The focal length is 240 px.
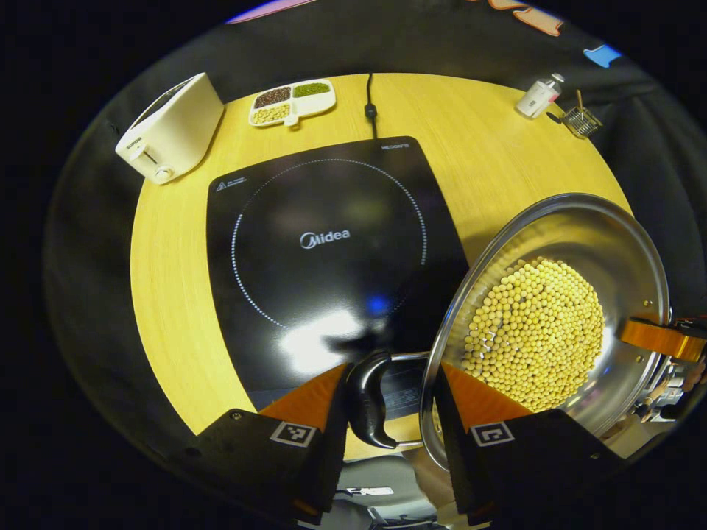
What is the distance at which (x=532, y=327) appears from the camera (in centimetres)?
14.7

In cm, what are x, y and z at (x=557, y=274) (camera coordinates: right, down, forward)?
(18.3, 0.9, 15.3)

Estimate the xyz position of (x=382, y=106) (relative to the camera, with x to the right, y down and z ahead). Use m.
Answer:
(0.026, -0.237, 0.242)

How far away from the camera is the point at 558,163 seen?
22.3cm

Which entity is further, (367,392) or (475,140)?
(475,140)

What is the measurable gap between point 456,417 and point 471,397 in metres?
0.02

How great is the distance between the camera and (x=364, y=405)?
0.327ft

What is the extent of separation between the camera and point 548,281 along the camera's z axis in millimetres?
154

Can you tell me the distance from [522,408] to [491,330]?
0.10m

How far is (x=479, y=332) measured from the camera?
15.5cm

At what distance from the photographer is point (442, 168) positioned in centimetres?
21.9

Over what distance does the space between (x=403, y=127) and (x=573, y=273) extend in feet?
0.86

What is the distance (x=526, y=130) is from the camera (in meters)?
0.23

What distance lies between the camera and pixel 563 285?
5.95 inches

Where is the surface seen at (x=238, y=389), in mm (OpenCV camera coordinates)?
(-124, 138, 187)

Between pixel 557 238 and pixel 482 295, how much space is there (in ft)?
0.29

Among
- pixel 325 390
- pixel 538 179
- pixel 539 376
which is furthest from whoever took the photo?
pixel 538 179

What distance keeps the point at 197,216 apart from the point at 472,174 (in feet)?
1.03

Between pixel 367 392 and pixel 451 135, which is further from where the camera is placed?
pixel 451 135

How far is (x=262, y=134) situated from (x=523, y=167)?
0.34 metres

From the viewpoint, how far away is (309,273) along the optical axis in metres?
0.20

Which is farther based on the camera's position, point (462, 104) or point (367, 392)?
point (462, 104)

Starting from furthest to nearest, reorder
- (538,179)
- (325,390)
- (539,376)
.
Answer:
(538,179) > (539,376) > (325,390)
